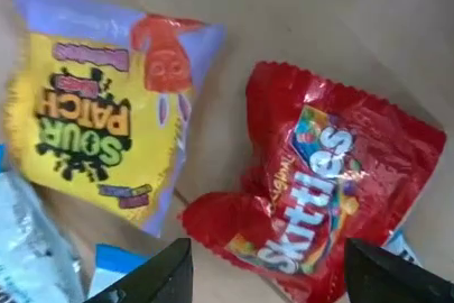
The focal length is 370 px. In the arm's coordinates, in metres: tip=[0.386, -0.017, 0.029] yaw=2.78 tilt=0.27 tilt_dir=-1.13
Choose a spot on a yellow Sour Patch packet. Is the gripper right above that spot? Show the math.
Yellow Sour Patch packet: pixel (104, 113)
Going straight down, the gripper lands at: (282, 248)
Gap right in the picture: about -0.064 m
Gap up in the picture: about 0.044 m
Picture right, in the arm's axes = (cos(yaw), sin(yaw)) = (cos(2.78), sin(2.78)) = (-0.935, 0.354)
Picture up, in the arm's axes = (-sin(yaw), cos(yaw)) = (-0.354, -0.935)
Move = gap right * picture right + gap up * picture up = -0.064 * (-0.935, 0.354) + 0.044 * (-0.354, -0.935) = (0.044, -0.064) m
Target = tip + move = (0.386, -0.017) + (0.044, -0.064) = (0.430, -0.081) m
Distance to move = sqrt(0.044^2 + (-0.064)^2) = 0.078 m
Lined up (within 0.02 m)? 0.078 >= 0.02, so no
